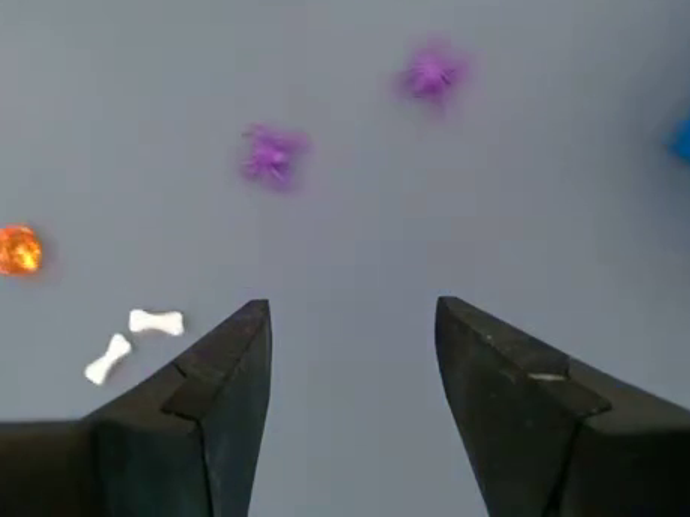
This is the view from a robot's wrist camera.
1. A bar sliding in from the right side of the image would reach which one last, the white bone @ (118,350) or the purple spider @ (278,146)?
(A) the white bone
(B) the purple spider
A
2. If the photo were mistakenly rotated 180 degrees and then flipped left-to-right, which side of centre would the white bone @ (118,350) be on, right or left?
(A) right
(B) left
B
